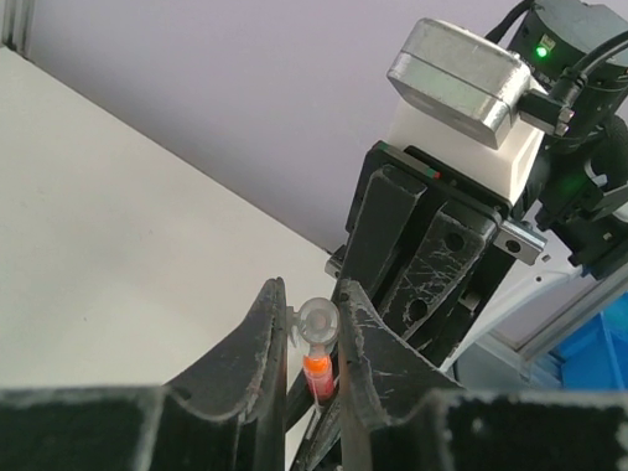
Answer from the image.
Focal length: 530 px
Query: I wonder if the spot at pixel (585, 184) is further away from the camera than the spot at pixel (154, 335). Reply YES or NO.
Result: NO
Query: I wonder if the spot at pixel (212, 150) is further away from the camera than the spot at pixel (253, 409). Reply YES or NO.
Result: YES
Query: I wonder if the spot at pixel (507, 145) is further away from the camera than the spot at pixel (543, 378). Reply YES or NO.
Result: NO
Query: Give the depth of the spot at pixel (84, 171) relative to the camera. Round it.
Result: approximately 0.76 metres
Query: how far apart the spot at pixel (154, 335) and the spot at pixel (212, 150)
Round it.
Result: approximately 0.39 metres
